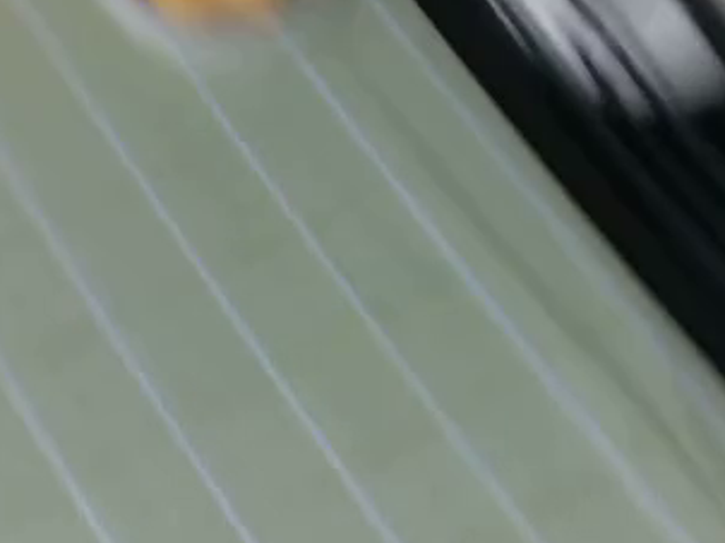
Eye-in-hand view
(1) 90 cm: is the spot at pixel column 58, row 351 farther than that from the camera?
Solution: no
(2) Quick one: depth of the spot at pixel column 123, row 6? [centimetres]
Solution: about 56.5 cm
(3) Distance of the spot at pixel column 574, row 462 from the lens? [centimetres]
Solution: about 49.5 cm
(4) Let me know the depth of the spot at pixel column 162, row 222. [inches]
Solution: about 20.6 in
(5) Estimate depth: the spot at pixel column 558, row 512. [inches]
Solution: about 19.2 in
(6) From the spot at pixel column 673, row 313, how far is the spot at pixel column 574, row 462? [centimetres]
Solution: about 6.6 cm
